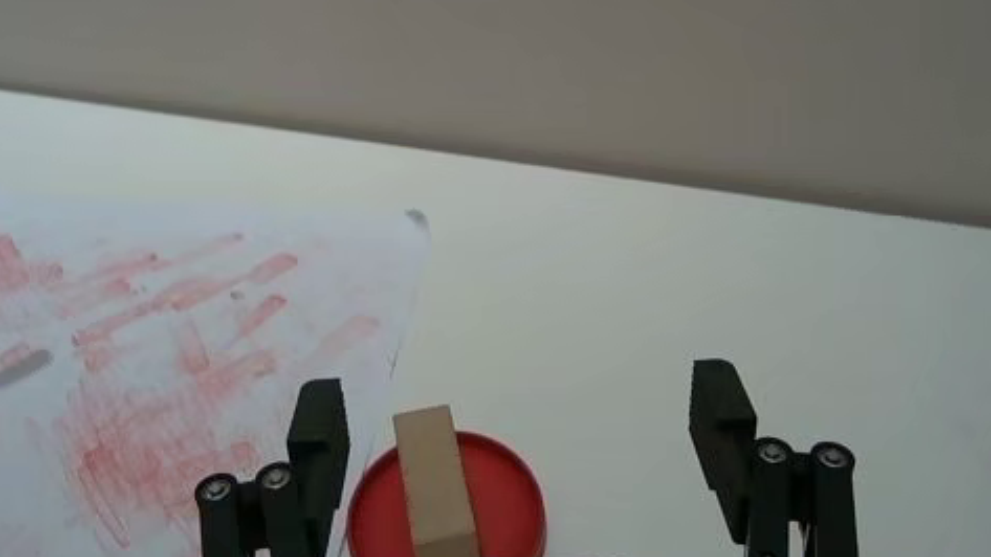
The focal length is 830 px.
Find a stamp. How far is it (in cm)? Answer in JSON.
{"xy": [430, 484], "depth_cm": 24.0}
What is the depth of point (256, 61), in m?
0.443
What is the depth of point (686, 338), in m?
0.334
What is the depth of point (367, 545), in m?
0.265
